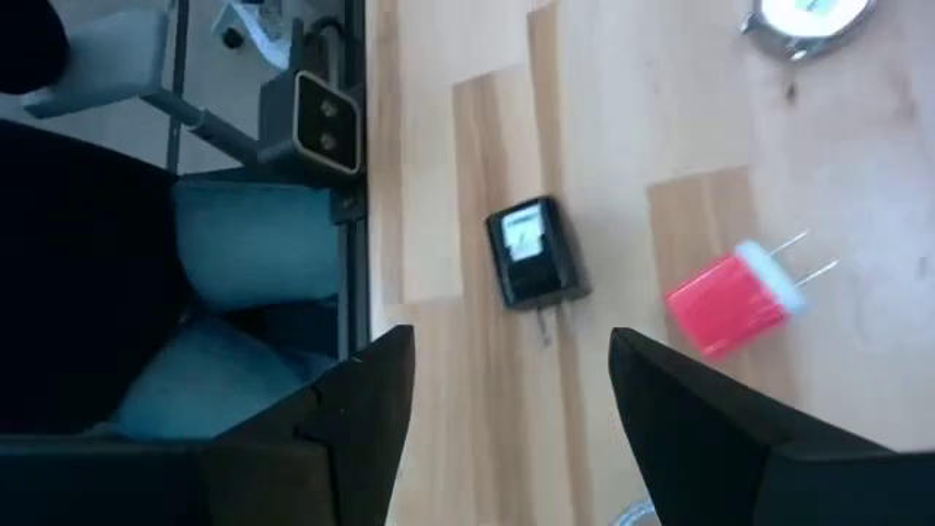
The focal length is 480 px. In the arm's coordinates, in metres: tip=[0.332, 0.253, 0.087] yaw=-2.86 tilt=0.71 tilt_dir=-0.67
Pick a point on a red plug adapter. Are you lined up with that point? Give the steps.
Red plug adapter: pixel (734, 298)
Where the gripper would land if lowered straight down: (601, 351)
Error right in the picture ≈ 0.049 m
Error up in the picture ≈ 0.016 m
Picture right, in the arm's axes = (cos(yaw), sin(yaw)) = (cos(-2.86), sin(-2.86)) = (-0.961, -0.278)
Picture up, in the arm's axes = (-sin(yaw), cos(yaw)) = (0.278, -0.961)
Move = error right * picture right + error up * picture up = 0.049 * (-0.961, -0.278) + 0.016 * (0.278, -0.961) = (-0.043, -0.029) m
New position = tip + move = (0.332, 0.253) + (-0.043, -0.029) = (0.289, 0.224) m
Length of the move = sqrt((-0.043)^2 + (-0.029)^2) = 0.052 m
Lined up (within 0.02 m)? 0.052 >= 0.02, so no
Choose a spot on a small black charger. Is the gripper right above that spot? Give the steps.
Small black charger: pixel (529, 253)
Where the gripper would land if lowered straight down: (601, 351)
Error right in the picture ≈ -0.019 m
Error up in the picture ≈ 0.037 m
Picture right, in the arm's axes = (cos(yaw), sin(yaw)) = (cos(-2.86), sin(-2.86)) = (-0.961, -0.278)
Picture up, in the arm's axes = (-sin(yaw), cos(yaw)) = (0.278, -0.961)
Move = error right * picture right + error up * picture up = -0.019 * (-0.961, -0.278) + 0.037 * (0.278, -0.961) = (0.029, -0.030) m
New position = tip + move = (0.332, 0.253) + (0.029, -0.030) = (0.361, 0.223) m
Length of the move = sqrt(0.029^2 + (-0.030)^2) = 0.042 m
Lined up (within 0.02 m)? 0.042 >= 0.02, so no
